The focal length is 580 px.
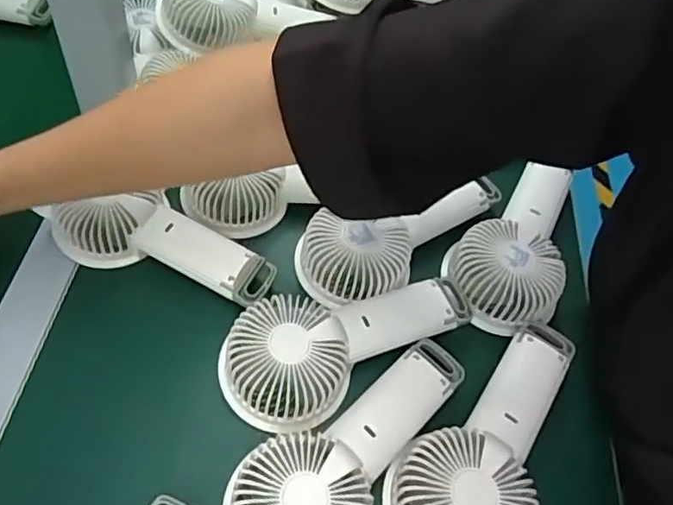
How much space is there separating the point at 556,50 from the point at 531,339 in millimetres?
234

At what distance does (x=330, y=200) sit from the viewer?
0.359m

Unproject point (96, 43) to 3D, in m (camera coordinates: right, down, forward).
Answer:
(-0.192, -0.167, 0.445)

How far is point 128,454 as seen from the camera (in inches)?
19.48

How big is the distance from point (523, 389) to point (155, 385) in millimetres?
304

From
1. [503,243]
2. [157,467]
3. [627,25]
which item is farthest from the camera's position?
[157,467]

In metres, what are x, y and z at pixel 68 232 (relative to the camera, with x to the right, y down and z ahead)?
(-0.199, -0.016, 0.421)

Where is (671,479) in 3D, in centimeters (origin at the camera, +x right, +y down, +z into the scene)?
(16.2, 10.9, 30.3)

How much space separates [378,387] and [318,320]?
2.29 inches

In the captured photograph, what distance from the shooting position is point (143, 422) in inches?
19.88

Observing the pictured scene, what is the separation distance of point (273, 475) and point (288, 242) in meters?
0.190

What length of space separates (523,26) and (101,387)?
43.0 cm

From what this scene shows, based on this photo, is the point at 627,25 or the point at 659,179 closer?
the point at 627,25

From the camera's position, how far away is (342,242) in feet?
1.428

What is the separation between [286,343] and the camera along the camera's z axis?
38.2 centimetres

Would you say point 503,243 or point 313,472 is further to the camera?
point 503,243

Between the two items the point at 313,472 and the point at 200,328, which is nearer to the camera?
the point at 313,472

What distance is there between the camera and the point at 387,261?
43.8cm

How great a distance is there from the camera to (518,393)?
399mm

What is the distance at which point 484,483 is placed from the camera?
1.161 ft

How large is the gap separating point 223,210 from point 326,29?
0.186 metres

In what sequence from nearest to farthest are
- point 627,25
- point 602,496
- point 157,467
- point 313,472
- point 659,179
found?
point 627,25 < point 659,179 < point 313,472 < point 602,496 < point 157,467

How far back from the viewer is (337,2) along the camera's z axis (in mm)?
554
